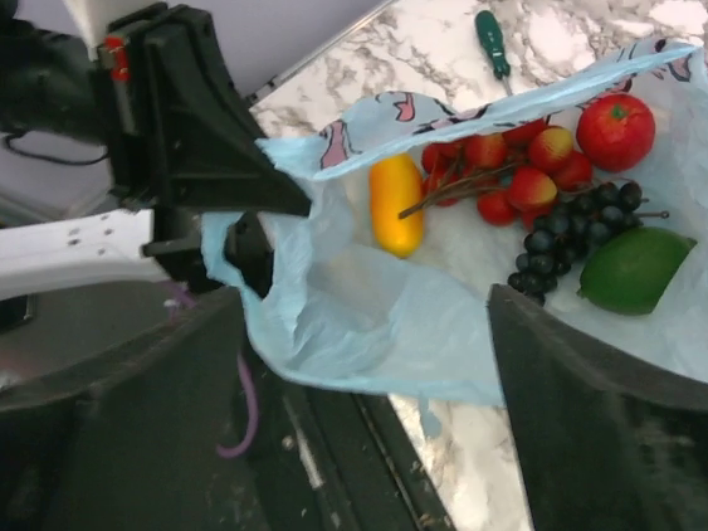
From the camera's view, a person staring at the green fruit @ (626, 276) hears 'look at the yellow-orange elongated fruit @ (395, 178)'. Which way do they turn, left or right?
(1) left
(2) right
(1)

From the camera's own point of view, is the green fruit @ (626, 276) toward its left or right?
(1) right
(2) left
(1)

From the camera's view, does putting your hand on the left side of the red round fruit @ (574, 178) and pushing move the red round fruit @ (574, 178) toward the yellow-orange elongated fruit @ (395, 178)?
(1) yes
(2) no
(2)

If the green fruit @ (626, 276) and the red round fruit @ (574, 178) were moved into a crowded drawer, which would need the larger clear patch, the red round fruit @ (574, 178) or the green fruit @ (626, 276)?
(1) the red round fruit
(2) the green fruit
(2)

